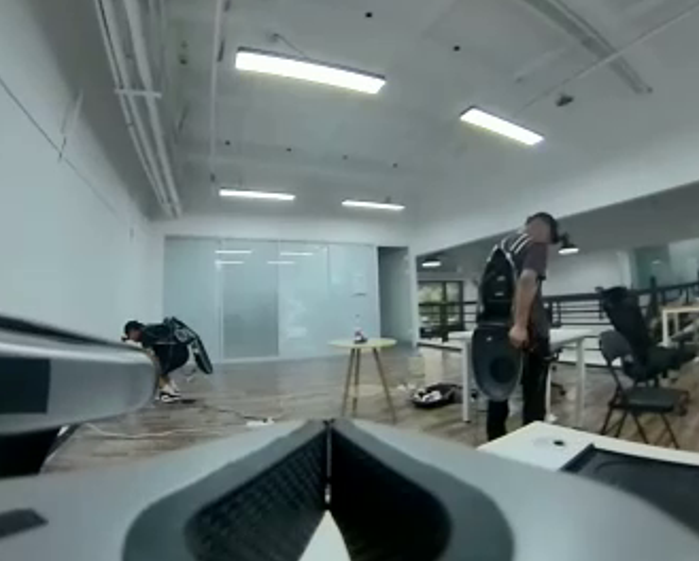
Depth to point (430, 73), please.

Around 10.6ft.

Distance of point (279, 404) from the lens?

Around 10.3ft.

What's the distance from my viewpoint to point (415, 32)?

Around 8.5ft.

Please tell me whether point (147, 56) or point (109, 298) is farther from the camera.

Point (109, 298).

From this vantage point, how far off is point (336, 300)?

Around 19.4ft.

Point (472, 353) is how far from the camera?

Around 6.0ft.

